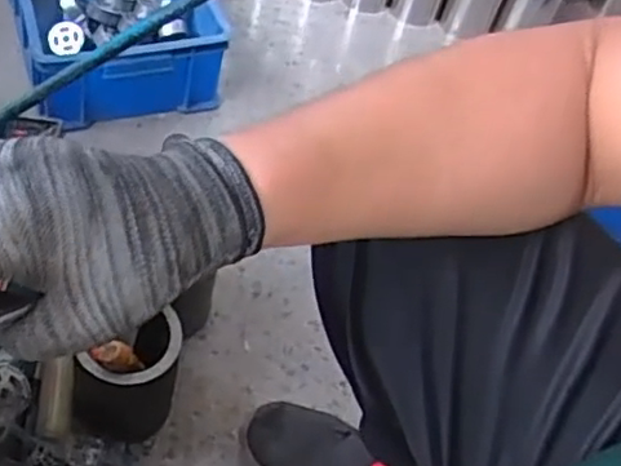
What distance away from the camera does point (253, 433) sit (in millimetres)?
855

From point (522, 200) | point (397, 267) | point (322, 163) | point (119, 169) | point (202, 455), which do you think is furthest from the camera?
point (202, 455)

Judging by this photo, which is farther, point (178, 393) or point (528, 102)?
point (178, 393)

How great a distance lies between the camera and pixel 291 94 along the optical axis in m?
1.328

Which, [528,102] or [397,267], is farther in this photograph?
[397,267]

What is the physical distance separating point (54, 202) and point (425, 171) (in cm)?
19.1

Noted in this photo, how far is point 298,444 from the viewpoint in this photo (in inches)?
33.62

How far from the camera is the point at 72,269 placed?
1.001ft

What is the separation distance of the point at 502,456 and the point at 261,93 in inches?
35.15

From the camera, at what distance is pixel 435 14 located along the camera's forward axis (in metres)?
1.438

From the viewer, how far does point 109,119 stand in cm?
115.9

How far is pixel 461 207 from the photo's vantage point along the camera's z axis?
1.401 ft

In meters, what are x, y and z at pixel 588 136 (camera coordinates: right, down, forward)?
(0.141, -0.051, 0.434)

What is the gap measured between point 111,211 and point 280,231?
0.092 meters

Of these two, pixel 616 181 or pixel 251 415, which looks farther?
pixel 251 415

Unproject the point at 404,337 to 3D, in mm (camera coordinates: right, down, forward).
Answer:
(59, 68, 527)

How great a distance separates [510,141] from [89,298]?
0.738ft

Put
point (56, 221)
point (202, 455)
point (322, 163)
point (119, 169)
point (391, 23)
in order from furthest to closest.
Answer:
point (391, 23)
point (202, 455)
point (322, 163)
point (119, 169)
point (56, 221)

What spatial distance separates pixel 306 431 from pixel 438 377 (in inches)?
14.77

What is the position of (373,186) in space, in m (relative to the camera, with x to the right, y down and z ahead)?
(0.030, -0.023, 0.392)

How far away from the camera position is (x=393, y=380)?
0.539 metres

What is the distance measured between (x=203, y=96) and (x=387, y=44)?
40.7 cm

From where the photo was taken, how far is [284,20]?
1.406m
